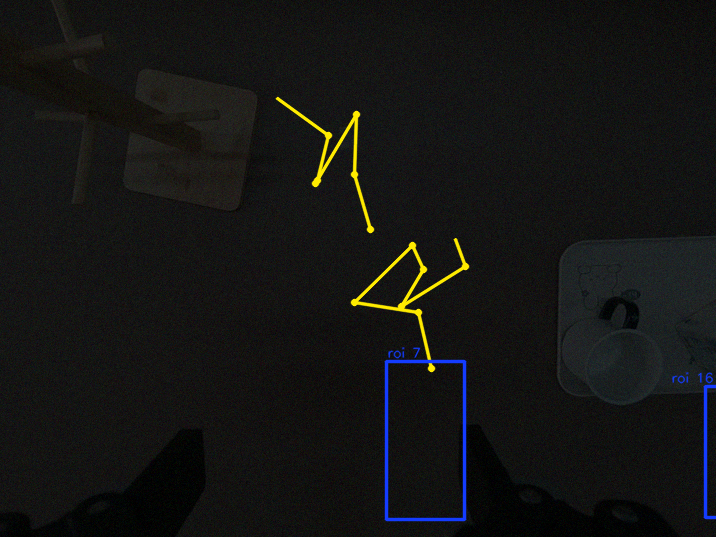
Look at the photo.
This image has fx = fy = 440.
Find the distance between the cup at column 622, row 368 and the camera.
0.575 m.
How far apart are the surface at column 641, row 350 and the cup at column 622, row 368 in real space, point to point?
0.047 m.
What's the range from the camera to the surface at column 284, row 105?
0.573 m.
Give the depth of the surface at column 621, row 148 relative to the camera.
0.572 m.
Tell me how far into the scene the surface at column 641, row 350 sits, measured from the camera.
0.539 m.
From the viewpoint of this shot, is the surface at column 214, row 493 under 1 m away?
Yep.
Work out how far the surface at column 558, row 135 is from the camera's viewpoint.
0.572 m.
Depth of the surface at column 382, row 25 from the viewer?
0.559 m.
